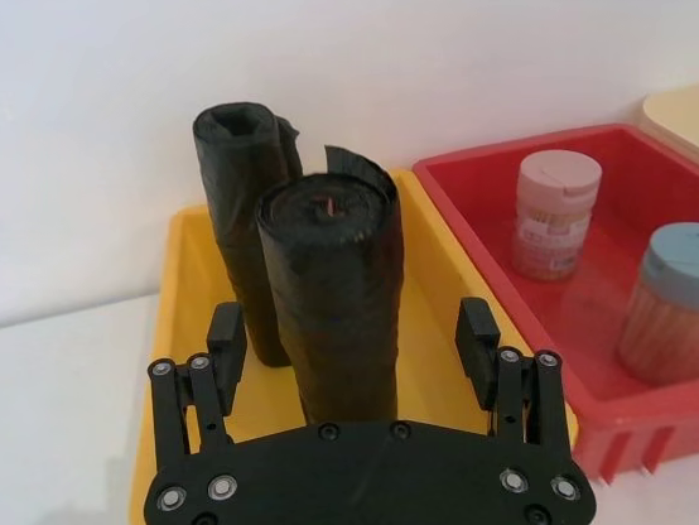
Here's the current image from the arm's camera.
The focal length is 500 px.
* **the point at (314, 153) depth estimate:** 0.377m
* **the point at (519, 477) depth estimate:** 0.106m
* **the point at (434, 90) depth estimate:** 0.370m
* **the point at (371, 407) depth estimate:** 0.211m
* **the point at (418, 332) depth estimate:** 0.349m
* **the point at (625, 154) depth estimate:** 0.419m
